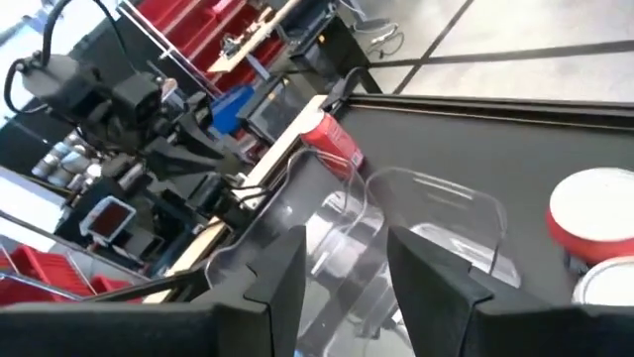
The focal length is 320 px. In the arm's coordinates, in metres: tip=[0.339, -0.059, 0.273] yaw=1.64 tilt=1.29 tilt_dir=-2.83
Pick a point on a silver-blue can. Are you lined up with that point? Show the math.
Silver-blue can: pixel (605, 286)
Going straight down, the gripper lands: below the picture
Gap right in the picture: about 0.068 m
Gap up in the picture: about 0.028 m
Picture right, in the arm's axes = (cos(yaw), sin(yaw)) = (cos(1.64), sin(1.64)) = (-0.069, 0.998)
Picture up, in the arm's axes = (-sin(yaw), cos(yaw)) = (-0.998, -0.069)
Move = gap right * picture right + gap up * picture up = 0.068 * (-0.069, 0.998) + 0.028 * (-0.998, -0.069) = (-0.033, 0.066) m
Goal = tip + move = (0.339, -0.059) + (-0.033, 0.066) = (0.306, 0.007) m
Length of the move = sqrt((-0.033)^2 + 0.066^2) = 0.074 m
Lined up (within 0.02 m)? 0.074 >= 0.02, so no
